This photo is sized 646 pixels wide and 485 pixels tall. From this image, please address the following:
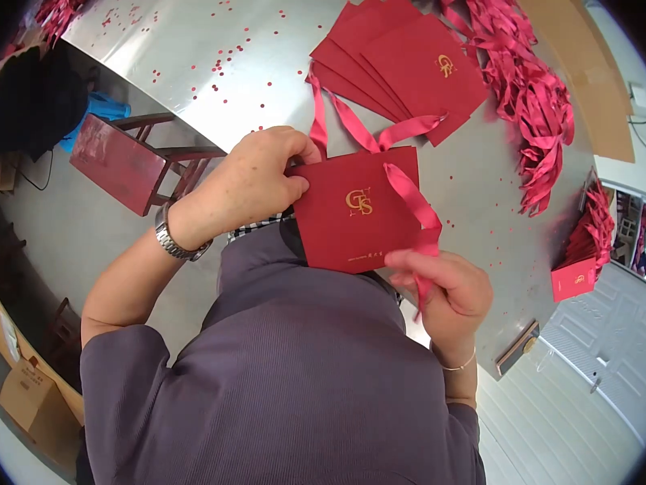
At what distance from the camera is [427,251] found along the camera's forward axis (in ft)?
0.563

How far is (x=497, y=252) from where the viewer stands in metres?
0.343

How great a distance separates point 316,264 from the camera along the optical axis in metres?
0.290

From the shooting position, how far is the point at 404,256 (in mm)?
164

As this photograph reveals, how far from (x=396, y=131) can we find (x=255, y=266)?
240mm

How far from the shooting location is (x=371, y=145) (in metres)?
0.248

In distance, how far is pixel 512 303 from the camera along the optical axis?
39.2 cm

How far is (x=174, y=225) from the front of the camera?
0.167m

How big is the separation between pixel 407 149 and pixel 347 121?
6.9 cm

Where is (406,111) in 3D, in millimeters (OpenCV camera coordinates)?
(94, -149, 240)

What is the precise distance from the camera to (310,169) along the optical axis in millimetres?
247

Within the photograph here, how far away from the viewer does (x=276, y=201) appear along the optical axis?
19.1cm

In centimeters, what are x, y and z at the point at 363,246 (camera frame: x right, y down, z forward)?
(4.7, 0.4, 28.5)

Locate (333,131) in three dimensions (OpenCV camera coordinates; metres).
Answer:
(0.012, -0.124, 0.255)
